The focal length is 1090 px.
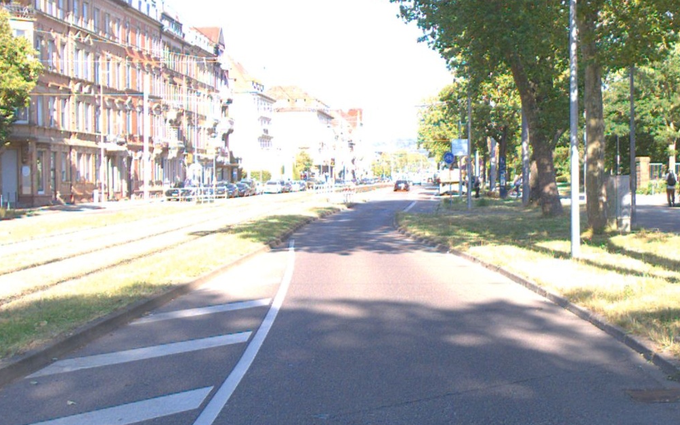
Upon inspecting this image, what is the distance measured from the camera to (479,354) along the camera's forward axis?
10.3 metres

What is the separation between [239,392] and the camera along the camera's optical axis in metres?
8.48

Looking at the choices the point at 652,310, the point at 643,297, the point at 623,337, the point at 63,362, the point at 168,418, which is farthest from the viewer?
the point at 643,297

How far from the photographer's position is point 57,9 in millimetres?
78981

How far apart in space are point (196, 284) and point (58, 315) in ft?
15.4

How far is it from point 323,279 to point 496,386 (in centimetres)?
1118

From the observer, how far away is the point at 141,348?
11078mm

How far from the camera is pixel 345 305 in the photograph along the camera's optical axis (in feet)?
49.3

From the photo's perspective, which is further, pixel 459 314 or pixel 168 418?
pixel 459 314

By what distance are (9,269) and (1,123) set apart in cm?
4667

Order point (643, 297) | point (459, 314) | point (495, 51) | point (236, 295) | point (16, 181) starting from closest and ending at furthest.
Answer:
point (643, 297) → point (459, 314) → point (236, 295) → point (495, 51) → point (16, 181)

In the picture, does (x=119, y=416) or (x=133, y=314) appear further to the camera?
(x=133, y=314)

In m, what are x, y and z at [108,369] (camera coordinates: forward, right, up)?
(9.68, -1.99, -1.30)

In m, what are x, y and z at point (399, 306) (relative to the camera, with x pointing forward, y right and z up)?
(15.13, 0.82, -1.24)

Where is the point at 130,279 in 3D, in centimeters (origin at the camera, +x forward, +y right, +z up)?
(1789, -335, -103)

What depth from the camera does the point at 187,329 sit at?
12.5 metres

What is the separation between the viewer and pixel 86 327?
11.7 m

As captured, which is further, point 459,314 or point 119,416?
point 459,314

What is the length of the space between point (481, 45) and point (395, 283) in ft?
57.7

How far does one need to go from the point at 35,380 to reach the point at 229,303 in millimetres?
6282

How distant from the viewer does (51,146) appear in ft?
251

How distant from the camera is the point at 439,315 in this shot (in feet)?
44.9

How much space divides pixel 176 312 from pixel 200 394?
5.99 meters
